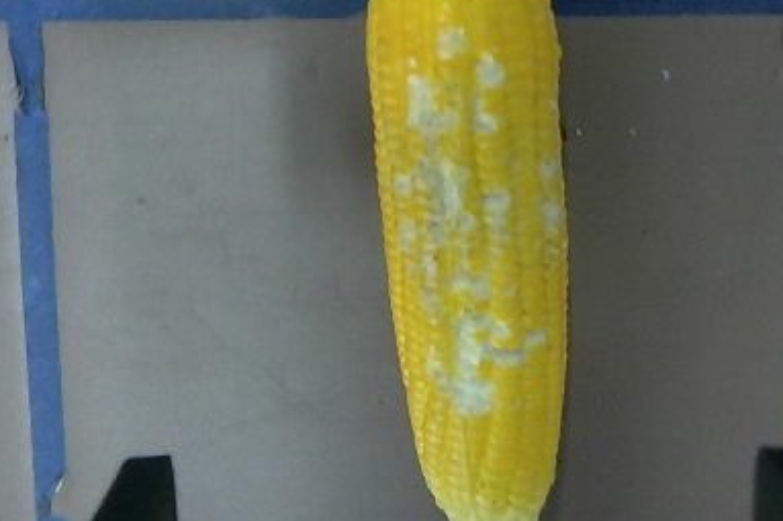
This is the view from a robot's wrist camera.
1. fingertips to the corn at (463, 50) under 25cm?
Yes.
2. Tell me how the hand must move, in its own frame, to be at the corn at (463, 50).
0.6cm to the right, 7.0cm up, 7.9cm forward.
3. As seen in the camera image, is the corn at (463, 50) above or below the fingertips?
Above.
